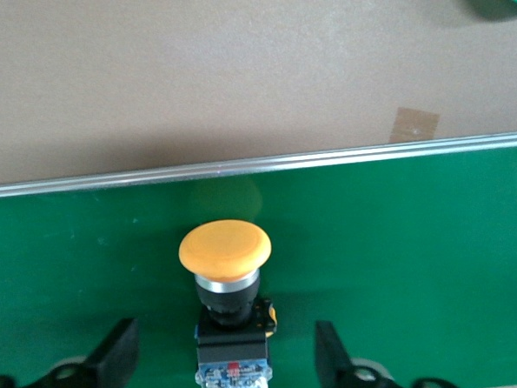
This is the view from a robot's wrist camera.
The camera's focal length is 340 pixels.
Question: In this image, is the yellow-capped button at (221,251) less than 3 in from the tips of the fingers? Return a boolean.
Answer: true

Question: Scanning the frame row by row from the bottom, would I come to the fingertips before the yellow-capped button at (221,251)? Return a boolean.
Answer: true

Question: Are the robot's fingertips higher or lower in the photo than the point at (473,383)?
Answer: higher

